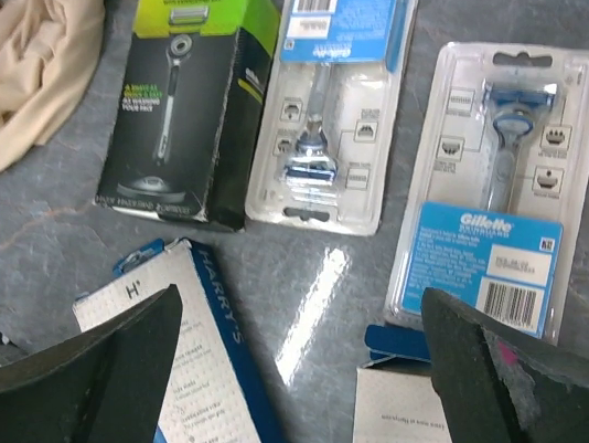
Relative to the camera, is the point at (x=153, y=3) farther off than the tabletop at pixel (x=21, y=239)?
A) No
B) Yes
A
Report the depth value at the point at (x=362, y=309).
A) 6 inches
B) 11 inches
B
What's the depth of the point at (x=228, y=411) in this frame?
A) 6 inches
B) 3 inches
C) 11 inches
D) 1 inch
C
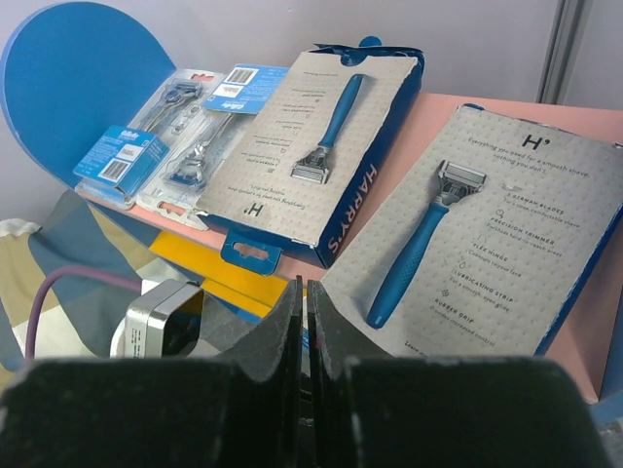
Relative to the camera, is the top board at pixel (x=435, y=109) farther off than the blister packs at pixel (x=184, y=136)?
A) No
B) Yes
A
Report the depth value at the point at (x=426, y=354).
A) 27 inches
B) 14 inches
C) 8 inches
C
What's the depth of the point at (x=124, y=45) in this frame?
A) 7 inches
B) 11 inches
C) 26 inches
D) 17 inches
D
